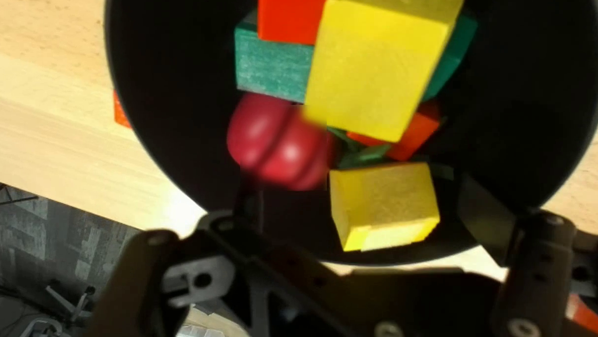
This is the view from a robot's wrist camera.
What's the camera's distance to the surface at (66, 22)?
0.209 m

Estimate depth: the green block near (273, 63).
0.143 m

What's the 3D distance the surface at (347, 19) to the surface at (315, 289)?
0.082 m

